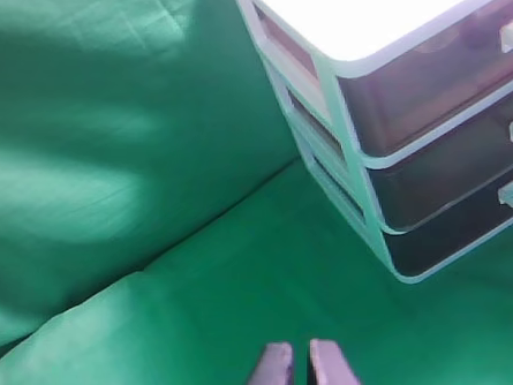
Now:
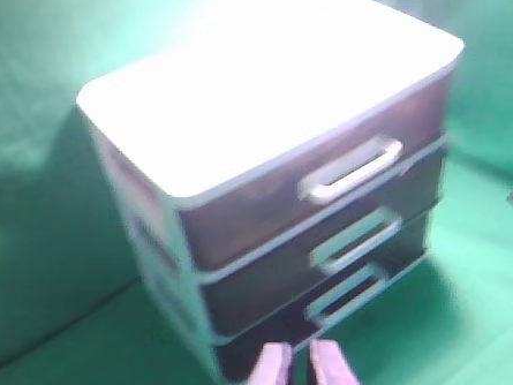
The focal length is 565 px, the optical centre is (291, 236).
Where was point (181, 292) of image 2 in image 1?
[347, 174]
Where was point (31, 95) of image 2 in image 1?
out of view
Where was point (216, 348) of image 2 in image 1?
[390, 238]
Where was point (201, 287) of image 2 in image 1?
[370, 172]
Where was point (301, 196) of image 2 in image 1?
[506, 48]
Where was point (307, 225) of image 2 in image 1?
[507, 88]
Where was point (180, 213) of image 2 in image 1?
[343, 82]
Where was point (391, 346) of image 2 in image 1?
out of view
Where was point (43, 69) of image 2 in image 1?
out of view
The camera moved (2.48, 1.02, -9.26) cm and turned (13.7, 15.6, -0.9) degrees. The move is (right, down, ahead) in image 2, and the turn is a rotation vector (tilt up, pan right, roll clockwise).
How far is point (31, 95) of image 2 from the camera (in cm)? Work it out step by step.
Match in image 1: out of view, so can't triangulate
Estimated depth ≈ 58.5 cm
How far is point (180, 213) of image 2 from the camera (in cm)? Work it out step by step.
Match in image 1: (343, 82)
Lens distortion: small
With the camera's turn undone = (343, 82) rotated by (-13.7, -15.6, 0.9) degrees = (189, 220)
Parallax in x = 189 - 180 = 9 px, too small to triangulate
Estimated depth ≈ 48.0 cm
